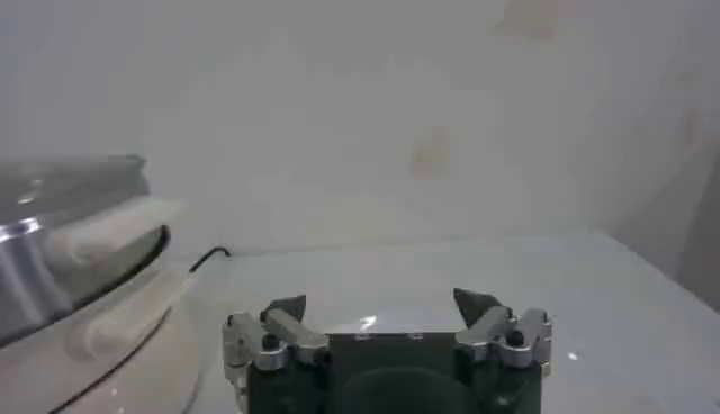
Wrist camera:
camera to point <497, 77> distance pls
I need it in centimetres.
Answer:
52.4 centimetres
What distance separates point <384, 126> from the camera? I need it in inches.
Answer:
22.0 inches
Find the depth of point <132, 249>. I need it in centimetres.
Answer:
27.6 centimetres
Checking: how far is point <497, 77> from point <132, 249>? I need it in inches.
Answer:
19.5 inches
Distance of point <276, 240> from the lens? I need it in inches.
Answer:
24.9 inches
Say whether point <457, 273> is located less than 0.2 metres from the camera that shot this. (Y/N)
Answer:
N
